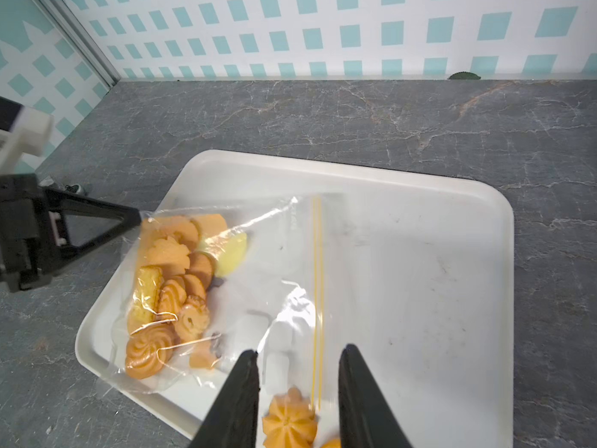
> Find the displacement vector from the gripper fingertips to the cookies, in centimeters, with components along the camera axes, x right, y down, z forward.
(-12.0, 1.4, 18.3)
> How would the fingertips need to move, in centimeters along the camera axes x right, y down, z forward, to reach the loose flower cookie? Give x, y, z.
(-0.5, 10.0, 11.7)
